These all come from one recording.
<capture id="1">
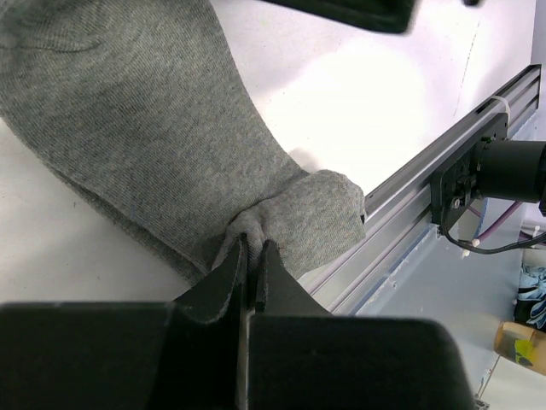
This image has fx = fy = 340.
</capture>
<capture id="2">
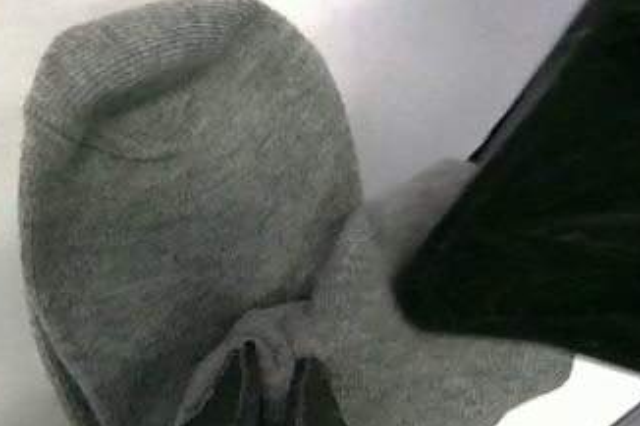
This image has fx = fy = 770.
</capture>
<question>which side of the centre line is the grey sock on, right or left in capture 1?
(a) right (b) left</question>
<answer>(b) left</answer>
